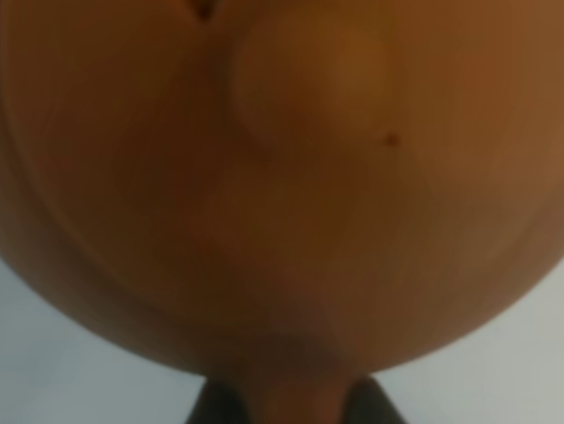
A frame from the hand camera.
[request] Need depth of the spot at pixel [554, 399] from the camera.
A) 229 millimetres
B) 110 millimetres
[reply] A
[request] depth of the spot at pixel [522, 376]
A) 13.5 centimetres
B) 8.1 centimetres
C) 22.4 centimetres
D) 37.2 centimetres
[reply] C
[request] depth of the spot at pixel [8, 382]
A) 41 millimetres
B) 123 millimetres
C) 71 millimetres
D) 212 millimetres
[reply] D
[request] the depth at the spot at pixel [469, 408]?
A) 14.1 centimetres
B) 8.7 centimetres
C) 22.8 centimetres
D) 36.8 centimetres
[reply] C
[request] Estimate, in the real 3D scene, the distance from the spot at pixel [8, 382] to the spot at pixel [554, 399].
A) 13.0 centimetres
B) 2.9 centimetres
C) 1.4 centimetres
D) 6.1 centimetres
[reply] A
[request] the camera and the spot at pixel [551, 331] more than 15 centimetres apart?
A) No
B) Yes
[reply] B
